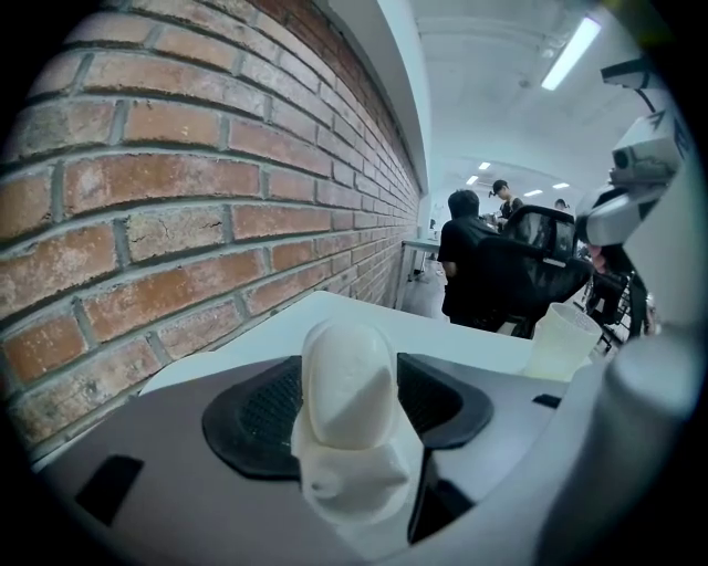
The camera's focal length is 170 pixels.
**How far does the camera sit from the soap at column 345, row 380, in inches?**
3.3 inches

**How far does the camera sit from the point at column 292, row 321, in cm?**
26.2 centimeters

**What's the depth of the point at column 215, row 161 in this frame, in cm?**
13.2 centimeters

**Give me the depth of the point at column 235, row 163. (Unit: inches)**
6.1 inches

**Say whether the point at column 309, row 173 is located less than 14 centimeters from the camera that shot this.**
no

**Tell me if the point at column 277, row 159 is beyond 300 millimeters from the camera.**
no

